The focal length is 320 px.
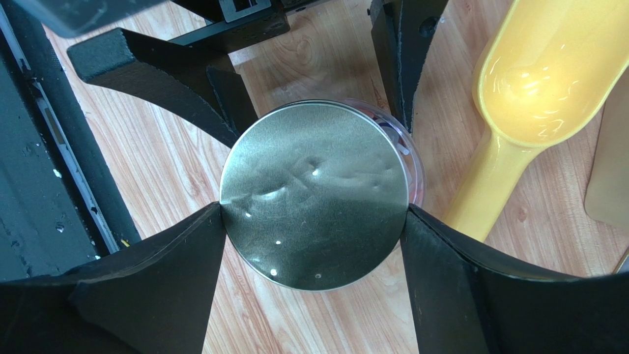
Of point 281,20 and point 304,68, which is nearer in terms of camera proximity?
point 281,20

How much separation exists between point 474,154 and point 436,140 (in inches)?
1.21

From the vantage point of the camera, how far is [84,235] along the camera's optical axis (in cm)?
24.4

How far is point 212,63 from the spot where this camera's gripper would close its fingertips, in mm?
87

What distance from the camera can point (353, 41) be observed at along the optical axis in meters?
0.20

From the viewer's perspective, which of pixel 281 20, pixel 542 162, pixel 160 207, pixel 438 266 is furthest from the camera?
pixel 160 207

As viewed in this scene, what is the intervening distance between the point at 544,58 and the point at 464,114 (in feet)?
0.16

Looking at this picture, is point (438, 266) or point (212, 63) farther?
point (212, 63)

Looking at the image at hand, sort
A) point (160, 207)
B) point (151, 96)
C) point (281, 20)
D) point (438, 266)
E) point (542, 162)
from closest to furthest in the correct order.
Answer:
1. point (438, 266)
2. point (151, 96)
3. point (281, 20)
4. point (542, 162)
5. point (160, 207)

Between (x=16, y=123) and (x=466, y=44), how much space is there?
0.32 metres

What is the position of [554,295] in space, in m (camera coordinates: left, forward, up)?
(-0.040, 0.051, -0.019)

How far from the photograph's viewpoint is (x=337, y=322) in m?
0.23

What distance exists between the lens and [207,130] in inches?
5.91

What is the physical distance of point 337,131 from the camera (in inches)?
5.07

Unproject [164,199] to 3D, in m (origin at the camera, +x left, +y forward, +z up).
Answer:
(0.108, 0.233, -0.017)

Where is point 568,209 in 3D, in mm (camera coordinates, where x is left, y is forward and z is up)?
(-164, 200, -22)

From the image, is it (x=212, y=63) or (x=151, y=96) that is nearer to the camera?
(x=151, y=96)

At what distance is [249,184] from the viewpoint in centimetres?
13.5

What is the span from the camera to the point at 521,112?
17.1 cm

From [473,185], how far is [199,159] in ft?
0.58

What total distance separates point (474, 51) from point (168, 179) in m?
0.22

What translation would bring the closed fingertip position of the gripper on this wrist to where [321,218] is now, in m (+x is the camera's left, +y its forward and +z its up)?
(-0.005, -0.016, -0.001)

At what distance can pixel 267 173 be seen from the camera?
134mm

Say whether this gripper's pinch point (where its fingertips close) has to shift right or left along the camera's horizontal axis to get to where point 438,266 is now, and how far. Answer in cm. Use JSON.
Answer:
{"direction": "right", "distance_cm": 4.1}

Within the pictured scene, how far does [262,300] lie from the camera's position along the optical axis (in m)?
0.24

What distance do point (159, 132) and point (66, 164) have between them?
0.291 ft

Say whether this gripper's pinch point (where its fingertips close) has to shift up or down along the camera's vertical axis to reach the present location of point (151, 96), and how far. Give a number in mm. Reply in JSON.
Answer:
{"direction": "up", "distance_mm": 48}
